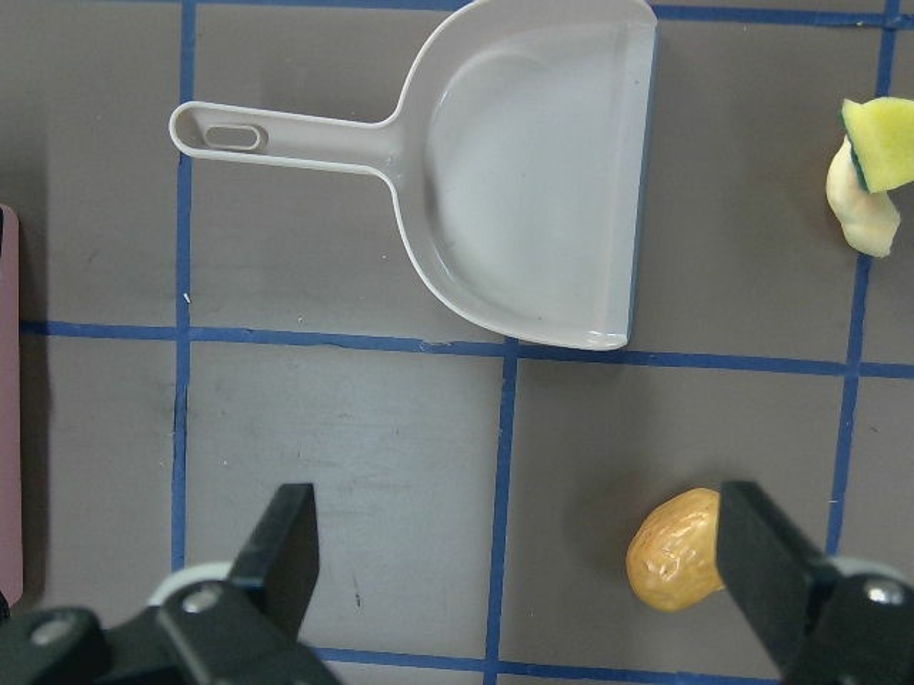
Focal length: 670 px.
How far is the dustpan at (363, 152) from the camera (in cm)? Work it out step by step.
True size: about 30.0 cm
Endpoints: (170, 135), (644, 177)
Size in the image = sqrt((644 - 170)^2 + (177 - 135)^2) = 476 px
Depth = focal length * true size / size in the image = 670 * 30.0 / 476 = 42.2 cm
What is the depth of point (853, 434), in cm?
47.4
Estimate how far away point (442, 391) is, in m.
0.484
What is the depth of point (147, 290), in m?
0.488
